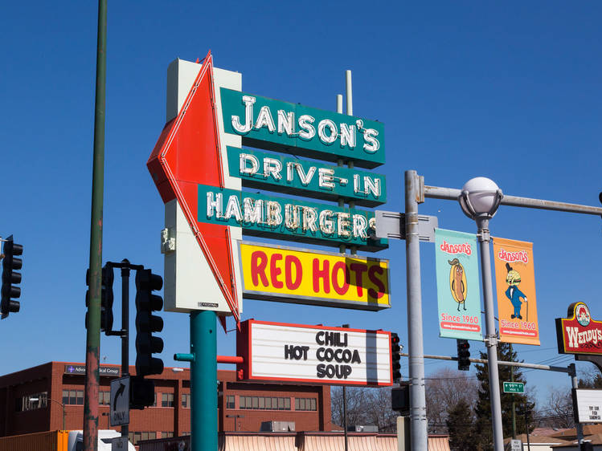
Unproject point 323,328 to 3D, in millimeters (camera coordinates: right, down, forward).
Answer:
(614, 2816, 21672)

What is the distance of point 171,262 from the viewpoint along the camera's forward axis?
19.9 meters

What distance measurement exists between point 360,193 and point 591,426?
62.2 metres

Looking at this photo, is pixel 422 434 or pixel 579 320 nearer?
pixel 422 434

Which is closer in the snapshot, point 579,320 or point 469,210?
point 469,210

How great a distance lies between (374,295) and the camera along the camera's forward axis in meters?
22.7

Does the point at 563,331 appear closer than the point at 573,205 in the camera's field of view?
No

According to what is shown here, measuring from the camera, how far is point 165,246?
20.0 m

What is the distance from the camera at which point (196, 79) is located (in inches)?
841

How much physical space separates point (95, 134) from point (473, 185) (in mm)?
7873

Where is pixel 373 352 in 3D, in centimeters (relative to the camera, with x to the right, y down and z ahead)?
(204, 359, 2237)

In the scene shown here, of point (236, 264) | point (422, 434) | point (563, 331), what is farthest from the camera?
point (563, 331)

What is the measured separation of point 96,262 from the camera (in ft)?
43.9

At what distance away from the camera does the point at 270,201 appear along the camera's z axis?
21.7m

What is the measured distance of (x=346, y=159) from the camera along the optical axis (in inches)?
926

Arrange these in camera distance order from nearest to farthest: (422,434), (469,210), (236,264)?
(422,434)
(469,210)
(236,264)

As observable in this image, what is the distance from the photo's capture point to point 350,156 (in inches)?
921

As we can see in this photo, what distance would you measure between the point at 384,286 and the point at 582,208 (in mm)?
6584

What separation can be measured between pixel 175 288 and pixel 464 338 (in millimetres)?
7507

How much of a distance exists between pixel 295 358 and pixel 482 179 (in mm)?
7329

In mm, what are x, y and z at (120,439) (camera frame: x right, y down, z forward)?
(-3141, 3737, 13869)

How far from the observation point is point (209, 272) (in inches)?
792

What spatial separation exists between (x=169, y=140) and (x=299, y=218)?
424 cm
